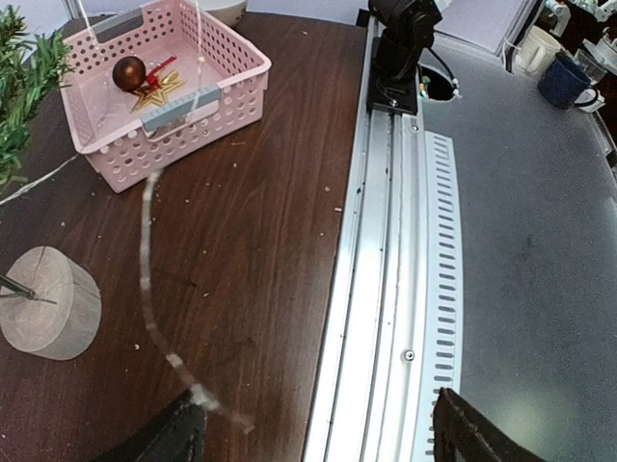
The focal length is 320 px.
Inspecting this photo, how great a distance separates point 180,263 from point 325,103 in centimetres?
26.5

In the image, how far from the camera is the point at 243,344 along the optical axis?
0.834ft

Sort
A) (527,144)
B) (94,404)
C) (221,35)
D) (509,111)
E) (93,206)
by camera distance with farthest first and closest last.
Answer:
(509,111)
(527,144)
(221,35)
(93,206)
(94,404)

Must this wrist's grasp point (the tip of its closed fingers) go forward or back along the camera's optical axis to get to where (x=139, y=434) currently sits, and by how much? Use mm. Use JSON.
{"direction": "back", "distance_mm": 32}

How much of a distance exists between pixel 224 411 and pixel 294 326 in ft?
0.30

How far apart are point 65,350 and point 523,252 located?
0.47 m

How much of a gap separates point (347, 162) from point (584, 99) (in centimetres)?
55.6

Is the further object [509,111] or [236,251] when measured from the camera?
[509,111]

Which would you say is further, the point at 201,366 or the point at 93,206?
the point at 93,206

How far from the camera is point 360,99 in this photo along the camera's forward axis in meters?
0.40

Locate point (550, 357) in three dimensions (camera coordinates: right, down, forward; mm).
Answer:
(249, 124, 267)

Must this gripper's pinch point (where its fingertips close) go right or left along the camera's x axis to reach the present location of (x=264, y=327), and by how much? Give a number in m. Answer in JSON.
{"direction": "left", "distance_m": 0.045}

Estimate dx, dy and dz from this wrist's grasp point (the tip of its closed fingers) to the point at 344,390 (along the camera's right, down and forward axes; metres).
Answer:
(0.022, 0.069, 0.152)

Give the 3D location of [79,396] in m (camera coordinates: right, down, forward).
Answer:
(-0.210, 0.138, 0.211)

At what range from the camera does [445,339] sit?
27.1 centimetres

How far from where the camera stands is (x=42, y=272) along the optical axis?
20.7cm

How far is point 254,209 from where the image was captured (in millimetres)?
311

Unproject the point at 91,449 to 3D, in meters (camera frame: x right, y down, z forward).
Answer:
(-0.194, 0.180, 0.192)

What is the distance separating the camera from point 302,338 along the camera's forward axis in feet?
0.86

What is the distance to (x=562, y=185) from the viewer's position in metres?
0.38

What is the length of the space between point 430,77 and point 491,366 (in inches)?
16.63

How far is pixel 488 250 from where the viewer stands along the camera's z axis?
0.32 meters

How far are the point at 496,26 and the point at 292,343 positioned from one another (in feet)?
2.24

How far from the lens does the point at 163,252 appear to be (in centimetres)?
28.1

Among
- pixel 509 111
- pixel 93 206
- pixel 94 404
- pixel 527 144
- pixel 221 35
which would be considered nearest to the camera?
pixel 94 404

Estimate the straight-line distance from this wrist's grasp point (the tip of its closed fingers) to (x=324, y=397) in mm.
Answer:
165

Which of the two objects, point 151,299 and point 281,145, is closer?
point 151,299
